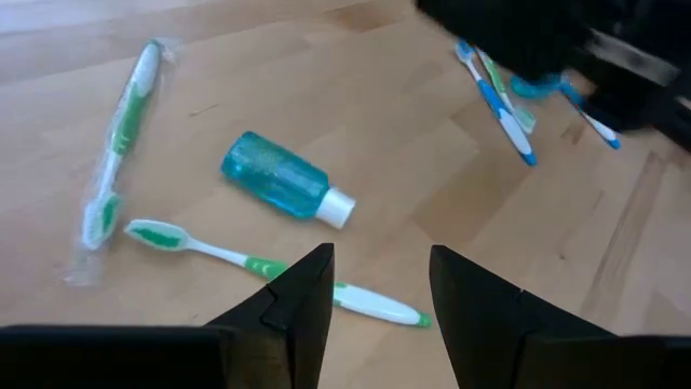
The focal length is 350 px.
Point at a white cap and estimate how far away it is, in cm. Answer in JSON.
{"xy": [337, 205], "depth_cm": 22.5}
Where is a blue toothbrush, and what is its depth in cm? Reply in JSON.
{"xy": [481, 81], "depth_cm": 40.1}
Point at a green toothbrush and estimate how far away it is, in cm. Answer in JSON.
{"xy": [162, 236], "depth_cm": 19.0}
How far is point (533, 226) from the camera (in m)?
0.302
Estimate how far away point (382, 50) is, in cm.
38.4
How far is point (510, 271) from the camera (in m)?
0.265
